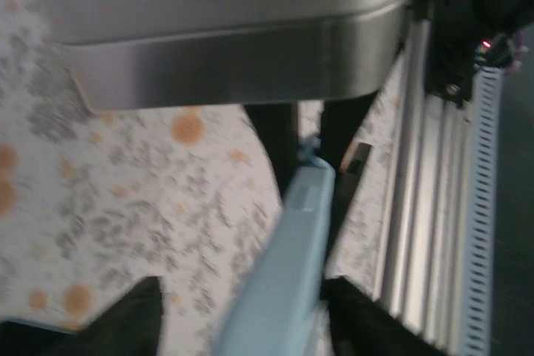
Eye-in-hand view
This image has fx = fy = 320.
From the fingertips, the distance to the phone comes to 32.4 cm.
